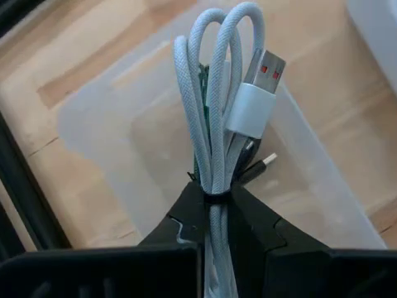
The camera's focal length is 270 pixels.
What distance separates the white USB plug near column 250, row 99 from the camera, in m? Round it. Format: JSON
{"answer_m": 0.10}
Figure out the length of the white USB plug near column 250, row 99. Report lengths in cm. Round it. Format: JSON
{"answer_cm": 3}
